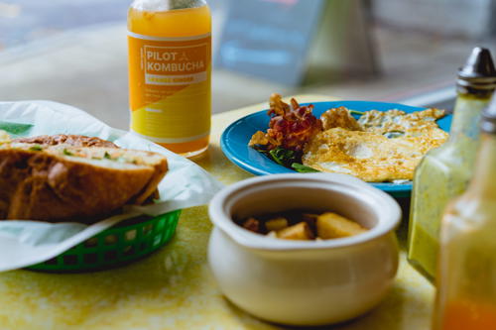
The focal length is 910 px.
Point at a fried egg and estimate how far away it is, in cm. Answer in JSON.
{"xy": [375, 144], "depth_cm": 88.0}
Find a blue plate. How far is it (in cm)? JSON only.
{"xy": [270, 166], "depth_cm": 79.9}
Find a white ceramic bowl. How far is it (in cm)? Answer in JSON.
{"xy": [304, 263], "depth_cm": 57.7}
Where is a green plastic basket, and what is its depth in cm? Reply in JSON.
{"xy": [116, 246], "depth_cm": 66.3}
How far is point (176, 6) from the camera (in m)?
0.836
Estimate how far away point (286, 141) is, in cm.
85.9
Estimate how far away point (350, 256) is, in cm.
58.3
